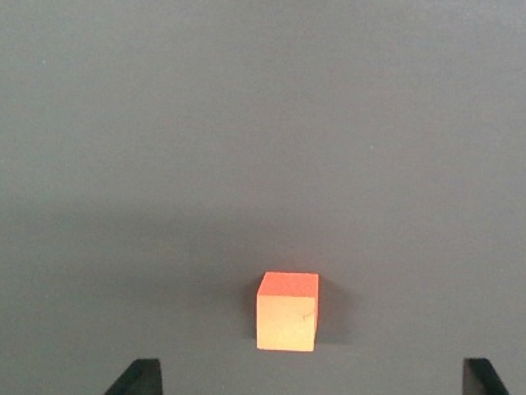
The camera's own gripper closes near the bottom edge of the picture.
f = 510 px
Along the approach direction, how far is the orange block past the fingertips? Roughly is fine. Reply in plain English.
About 354 mm.
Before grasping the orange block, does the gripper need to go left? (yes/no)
yes
